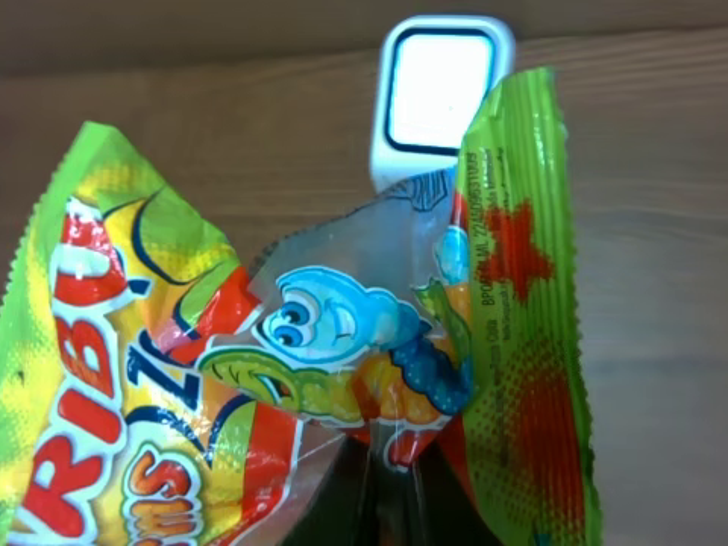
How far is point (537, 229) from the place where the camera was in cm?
8.7

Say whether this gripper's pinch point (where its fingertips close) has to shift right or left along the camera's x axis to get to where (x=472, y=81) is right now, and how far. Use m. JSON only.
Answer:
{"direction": "right", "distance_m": 0.068}

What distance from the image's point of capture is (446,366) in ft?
0.292

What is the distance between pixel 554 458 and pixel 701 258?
0.313 metres

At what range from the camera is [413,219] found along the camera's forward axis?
9.9 centimetres

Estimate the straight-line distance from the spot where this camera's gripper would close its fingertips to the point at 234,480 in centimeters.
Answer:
3.3

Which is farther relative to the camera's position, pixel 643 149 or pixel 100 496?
pixel 643 149

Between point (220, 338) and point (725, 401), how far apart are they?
0.340 m

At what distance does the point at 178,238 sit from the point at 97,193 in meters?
0.020

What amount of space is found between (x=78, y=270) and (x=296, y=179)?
0.339m

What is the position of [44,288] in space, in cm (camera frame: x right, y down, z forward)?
(-7.2, 0.4, 11.4)

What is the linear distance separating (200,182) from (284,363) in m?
0.416

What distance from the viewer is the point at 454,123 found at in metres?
0.329

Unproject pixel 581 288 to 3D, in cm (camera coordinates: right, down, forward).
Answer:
(15.7, 1.1, 34.5)

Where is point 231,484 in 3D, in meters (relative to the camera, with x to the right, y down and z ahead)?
(-0.027, 0.044, 0.103)

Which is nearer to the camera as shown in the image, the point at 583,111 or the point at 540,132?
the point at 540,132

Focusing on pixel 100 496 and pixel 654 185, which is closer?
pixel 100 496

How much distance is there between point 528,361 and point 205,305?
0.210 feet

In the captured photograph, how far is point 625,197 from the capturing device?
351 mm

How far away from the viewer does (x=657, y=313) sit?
0.327 meters

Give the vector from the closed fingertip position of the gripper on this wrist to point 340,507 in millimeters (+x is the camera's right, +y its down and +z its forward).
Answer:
(-8, -4, -31)

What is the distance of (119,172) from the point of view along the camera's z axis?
0.115 meters

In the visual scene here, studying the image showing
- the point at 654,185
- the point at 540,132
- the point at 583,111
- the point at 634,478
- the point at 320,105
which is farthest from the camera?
the point at 320,105

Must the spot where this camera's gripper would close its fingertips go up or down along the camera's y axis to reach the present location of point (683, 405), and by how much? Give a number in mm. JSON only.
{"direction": "down", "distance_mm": 52}

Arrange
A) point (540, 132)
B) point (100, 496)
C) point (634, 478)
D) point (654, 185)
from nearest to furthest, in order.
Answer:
point (540, 132), point (100, 496), point (634, 478), point (654, 185)

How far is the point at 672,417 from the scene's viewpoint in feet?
1.013

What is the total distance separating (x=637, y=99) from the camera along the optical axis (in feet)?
1.201
